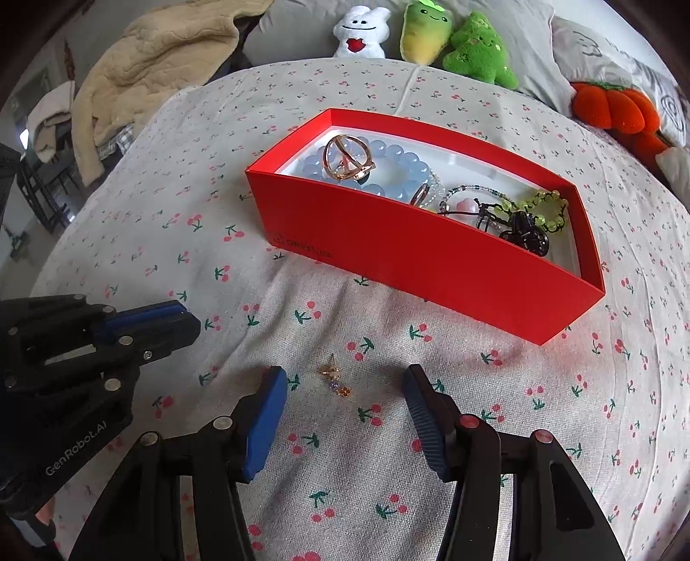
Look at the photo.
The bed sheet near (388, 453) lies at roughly 9.8 centimetres from the camera.
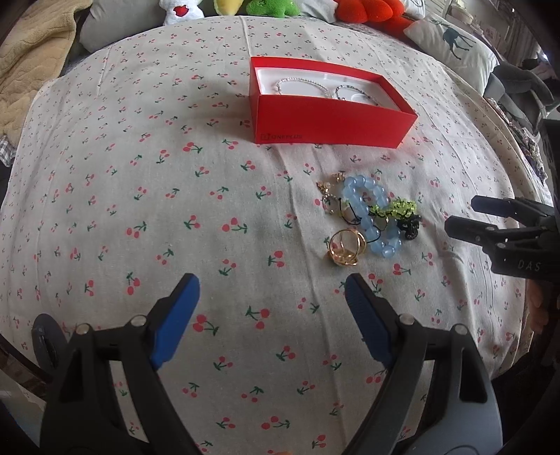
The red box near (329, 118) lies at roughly 17.9 centimetres from the camera.
